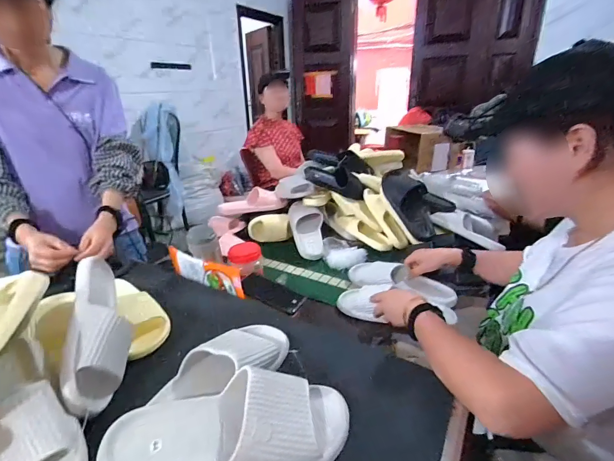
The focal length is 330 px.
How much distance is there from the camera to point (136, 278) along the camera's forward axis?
2.668 ft

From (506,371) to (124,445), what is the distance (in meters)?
0.467

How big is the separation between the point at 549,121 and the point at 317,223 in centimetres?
73.8

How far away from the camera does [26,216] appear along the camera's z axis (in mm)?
835

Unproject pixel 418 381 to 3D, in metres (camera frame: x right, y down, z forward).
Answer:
(0.175, 0.236, 0.519)

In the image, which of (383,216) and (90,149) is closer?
(90,149)

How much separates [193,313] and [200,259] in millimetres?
145

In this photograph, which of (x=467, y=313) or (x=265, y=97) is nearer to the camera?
(x=467, y=313)

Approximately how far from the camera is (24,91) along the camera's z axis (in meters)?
0.848

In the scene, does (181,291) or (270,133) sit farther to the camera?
(270,133)

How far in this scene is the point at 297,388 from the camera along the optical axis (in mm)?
427

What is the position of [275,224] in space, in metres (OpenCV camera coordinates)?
(-0.110, -0.021, 1.159)

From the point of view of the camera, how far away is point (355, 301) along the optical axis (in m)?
0.824

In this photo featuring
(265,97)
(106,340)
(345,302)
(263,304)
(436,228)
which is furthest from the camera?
(265,97)

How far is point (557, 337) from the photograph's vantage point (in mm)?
408

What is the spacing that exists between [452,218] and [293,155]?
132.2 centimetres

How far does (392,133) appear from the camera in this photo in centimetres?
227.2

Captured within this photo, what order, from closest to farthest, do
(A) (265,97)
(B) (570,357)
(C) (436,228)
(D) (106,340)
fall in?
1. (B) (570,357)
2. (D) (106,340)
3. (C) (436,228)
4. (A) (265,97)

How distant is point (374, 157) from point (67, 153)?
3.654ft

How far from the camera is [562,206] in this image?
61.5cm

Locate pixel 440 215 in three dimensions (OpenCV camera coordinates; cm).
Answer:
(45.7, -5.3, 113.5)

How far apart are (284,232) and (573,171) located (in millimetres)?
810

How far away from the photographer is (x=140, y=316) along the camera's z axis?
0.604 metres
